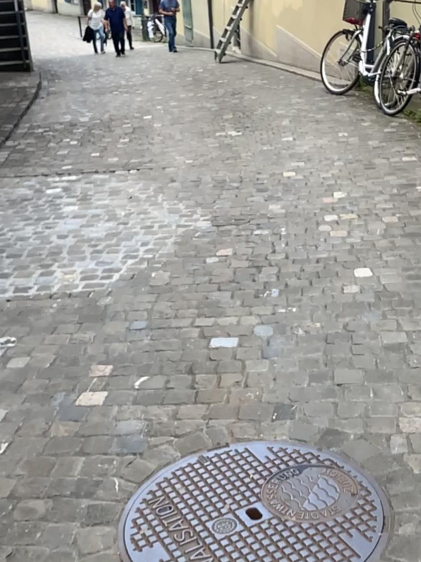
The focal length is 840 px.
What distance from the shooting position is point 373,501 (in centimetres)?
228

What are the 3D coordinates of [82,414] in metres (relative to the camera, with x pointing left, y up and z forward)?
(0.42, -0.44, 2.86)

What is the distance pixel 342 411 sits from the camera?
2.74 metres

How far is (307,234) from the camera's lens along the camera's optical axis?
4453 mm

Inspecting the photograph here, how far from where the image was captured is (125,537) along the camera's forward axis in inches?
88.3

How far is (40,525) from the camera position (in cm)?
232

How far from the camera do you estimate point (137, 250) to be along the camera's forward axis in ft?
14.7

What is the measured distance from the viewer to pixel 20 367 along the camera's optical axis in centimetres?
325

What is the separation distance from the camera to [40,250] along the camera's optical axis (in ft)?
15.1

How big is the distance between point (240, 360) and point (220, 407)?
0.35m

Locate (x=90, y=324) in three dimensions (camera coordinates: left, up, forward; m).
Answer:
(0.50, -0.18, 3.59)

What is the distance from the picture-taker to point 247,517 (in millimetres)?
2279

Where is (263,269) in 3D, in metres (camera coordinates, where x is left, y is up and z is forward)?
(-0.26, 0.05, 4.03)
